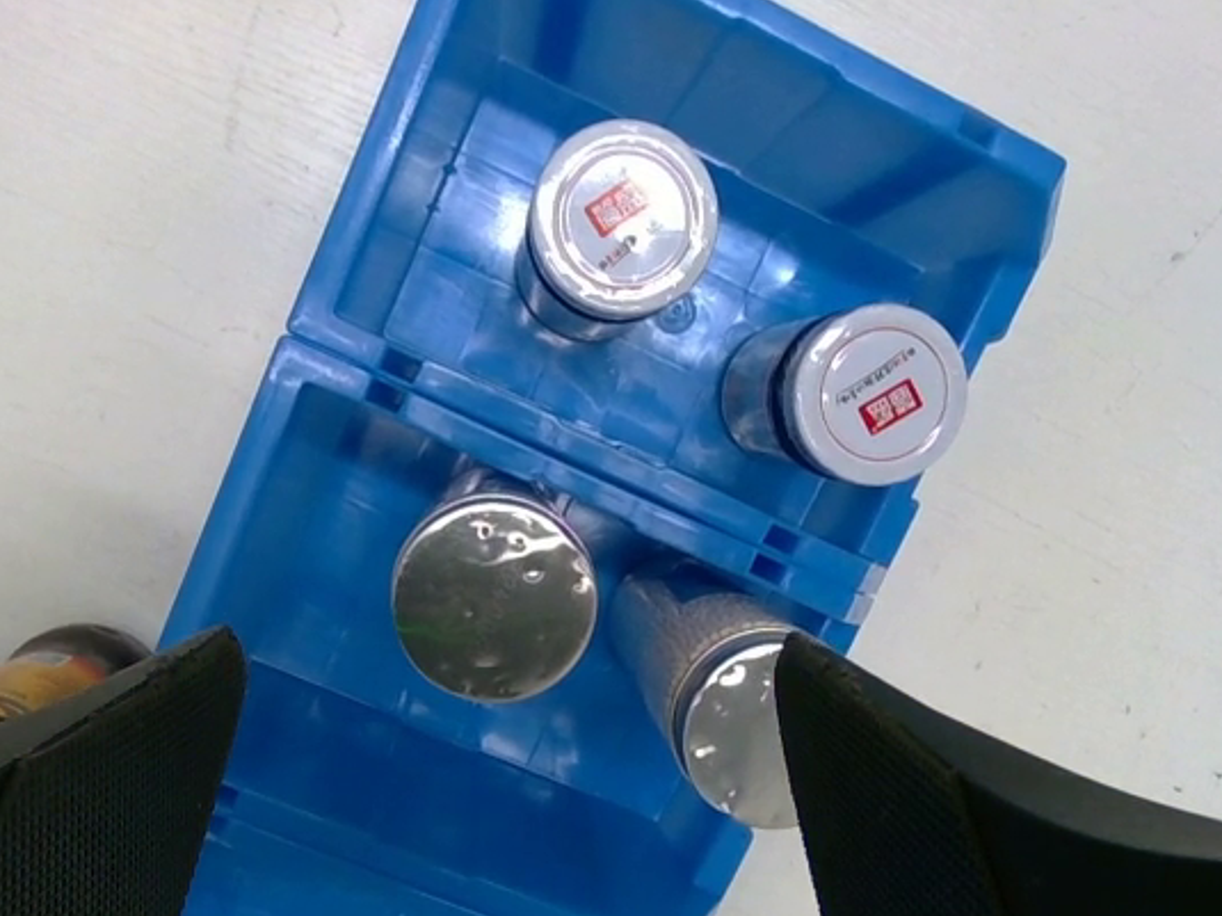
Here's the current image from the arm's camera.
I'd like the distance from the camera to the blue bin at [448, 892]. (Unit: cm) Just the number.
30.1
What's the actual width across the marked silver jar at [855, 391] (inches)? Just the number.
2.3
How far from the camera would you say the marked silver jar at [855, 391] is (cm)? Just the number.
29.8
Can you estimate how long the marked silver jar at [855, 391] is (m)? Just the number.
0.096
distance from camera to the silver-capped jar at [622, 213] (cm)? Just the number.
28.5
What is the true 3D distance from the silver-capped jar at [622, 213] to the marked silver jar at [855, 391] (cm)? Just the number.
9.7
